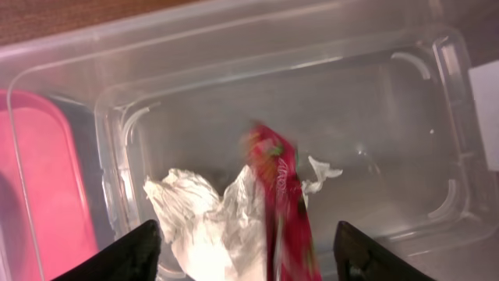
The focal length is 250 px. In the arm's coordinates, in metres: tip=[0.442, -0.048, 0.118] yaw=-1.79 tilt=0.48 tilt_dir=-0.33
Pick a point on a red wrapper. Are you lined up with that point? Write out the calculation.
Red wrapper: pixel (281, 196)
Spot straight below the gripper: (240, 191)
Offset right in the picture: about 0.029 m
Offset up in the picture: about -0.002 m
Picture right, in the arm's axes = (cos(yaw), sin(yaw)) = (cos(-1.79), sin(-1.79)) = (-0.217, -0.976)
Picture up, in the arm's axes = (-sin(yaw), cos(yaw)) = (0.976, -0.217)
Move = offset right * picture right + offset up * picture up = 0.029 * (-0.217, -0.976) + (-0.002) * (0.976, -0.217) = (-0.008, -0.028) m
New position = tip + move = (0.442, -0.048) + (-0.008, -0.028) = (0.434, -0.076) m
Length of the move = sqrt((-0.008)^2 + (-0.028)^2) = 0.029 m
Lined up (within 0.02 m)? 0.029 >= 0.02, so no
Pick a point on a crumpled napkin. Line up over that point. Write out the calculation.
Crumpled napkin: pixel (199, 222)
Spot straight below the gripper: (240, 191)
Offset right in the picture: about -0.031 m
Offset up in the picture: about -0.023 m
Picture right, in the arm's axes = (cos(yaw), sin(yaw)) = (cos(-1.79), sin(-1.79)) = (-0.217, -0.976)
Picture up, in the arm's axes = (-sin(yaw), cos(yaw)) = (0.976, -0.217)
Move = offset right * picture right + offset up * picture up = -0.031 * (-0.217, -0.976) + (-0.023) * (0.976, -0.217) = (-0.016, 0.035) m
New position = tip + move = (0.442, -0.048) + (-0.016, 0.035) = (0.426, -0.013) m
Length of the move = sqrt((-0.016)^2 + 0.035^2) = 0.038 m
Lined up before moving (within 0.02 m)? 0.038 >= 0.02, so no
